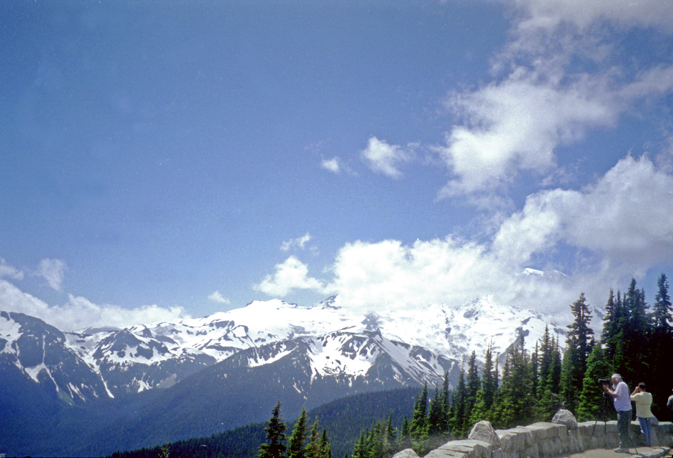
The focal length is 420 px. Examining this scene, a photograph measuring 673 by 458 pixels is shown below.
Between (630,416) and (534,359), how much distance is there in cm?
4948

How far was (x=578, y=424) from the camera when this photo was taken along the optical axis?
17.1 meters

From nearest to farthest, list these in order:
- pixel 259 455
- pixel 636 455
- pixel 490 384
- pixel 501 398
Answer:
pixel 636 455
pixel 259 455
pixel 501 398
pixel 490 384

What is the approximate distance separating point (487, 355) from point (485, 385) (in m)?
9.56

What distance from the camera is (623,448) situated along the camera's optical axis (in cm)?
1612

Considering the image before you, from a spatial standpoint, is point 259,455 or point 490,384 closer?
point 259,455

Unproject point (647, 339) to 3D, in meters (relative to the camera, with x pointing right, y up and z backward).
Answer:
(32.69, -11.60, -44.62)

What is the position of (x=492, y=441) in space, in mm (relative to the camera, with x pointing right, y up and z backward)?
(4878, -6641, -13242)

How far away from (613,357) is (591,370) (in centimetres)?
551

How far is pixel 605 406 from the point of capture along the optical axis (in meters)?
30.5

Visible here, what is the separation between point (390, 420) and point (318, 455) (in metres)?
26.7

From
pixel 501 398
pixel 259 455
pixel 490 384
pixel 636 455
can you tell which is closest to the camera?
pixel 636 455

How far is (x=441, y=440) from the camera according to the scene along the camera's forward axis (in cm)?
5334

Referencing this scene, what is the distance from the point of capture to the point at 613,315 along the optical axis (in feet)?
174

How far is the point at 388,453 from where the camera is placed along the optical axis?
64.0m

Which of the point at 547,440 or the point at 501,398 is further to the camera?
the point at 501,398

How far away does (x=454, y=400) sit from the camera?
235 feet

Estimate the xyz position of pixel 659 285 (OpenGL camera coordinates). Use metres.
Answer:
(35.14, -6.19, -46.25)

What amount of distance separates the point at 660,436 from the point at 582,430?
3.76 meters

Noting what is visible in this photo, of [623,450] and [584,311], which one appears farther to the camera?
[584,311]

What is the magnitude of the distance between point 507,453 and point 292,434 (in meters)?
27.6

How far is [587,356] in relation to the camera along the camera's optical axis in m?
51.6

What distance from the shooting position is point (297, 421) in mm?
37188
